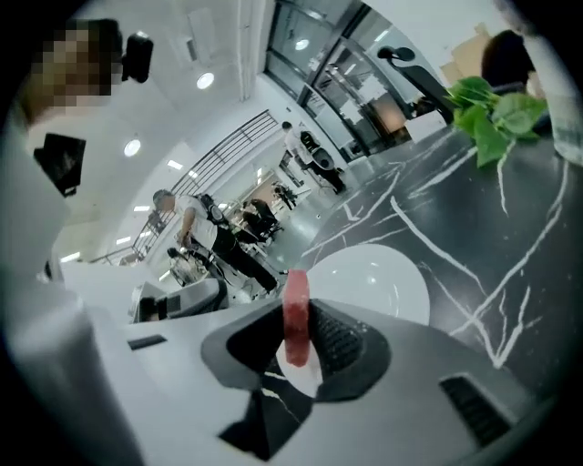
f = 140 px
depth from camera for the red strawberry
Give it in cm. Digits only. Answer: No red strawberry in view
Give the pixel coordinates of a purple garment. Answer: Not in this picture
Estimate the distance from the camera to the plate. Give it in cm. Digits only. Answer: 10.4
